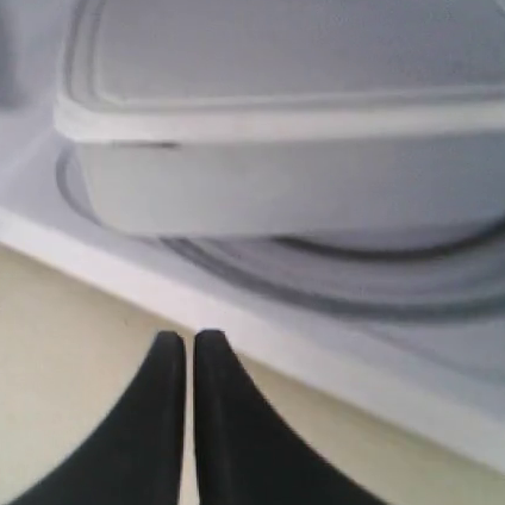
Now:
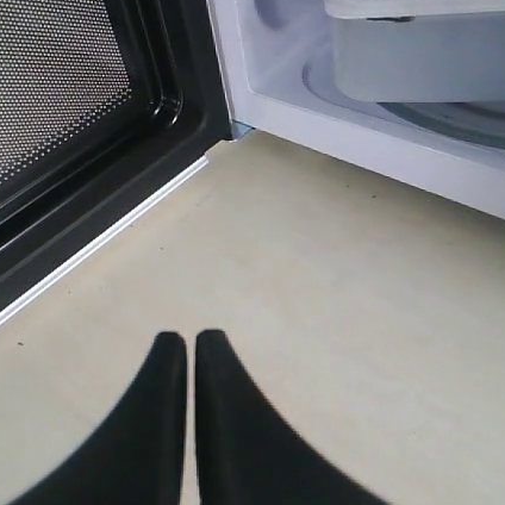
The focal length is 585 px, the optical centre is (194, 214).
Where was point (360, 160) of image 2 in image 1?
[136, 301]
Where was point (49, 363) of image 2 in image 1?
out of view
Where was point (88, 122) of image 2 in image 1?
out of view
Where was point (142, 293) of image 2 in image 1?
out of view
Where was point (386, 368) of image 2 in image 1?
out of view
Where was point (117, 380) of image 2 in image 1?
out of view
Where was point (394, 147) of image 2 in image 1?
[177, 295]
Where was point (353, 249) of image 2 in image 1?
hidden
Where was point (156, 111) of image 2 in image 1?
out of view
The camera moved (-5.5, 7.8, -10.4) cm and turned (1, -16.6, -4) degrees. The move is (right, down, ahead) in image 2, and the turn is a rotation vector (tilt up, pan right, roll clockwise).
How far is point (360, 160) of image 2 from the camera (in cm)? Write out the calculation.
In image 1: (136, 301)
Lens distortion: small
Corrected for the turn = (136, 301) rotated by (-1, 16.6, 4) degrees = (301, 314)
Parallax in y = 314 - 160 = 154 px
Pixels from centre = 314 - 214 = 100 px
Depth = (focal length · move down - pixels from centre · move ahead) / parallax = (585 · 7.8 - 100 · (-10.4)) / 154 = (4563 - (-1040)) / 154 = 5603 / 154 = 36.4 cm
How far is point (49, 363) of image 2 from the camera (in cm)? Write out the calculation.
In image 1: out of view, so can't triangulate
Depth by eye ≈ 33.4 cm
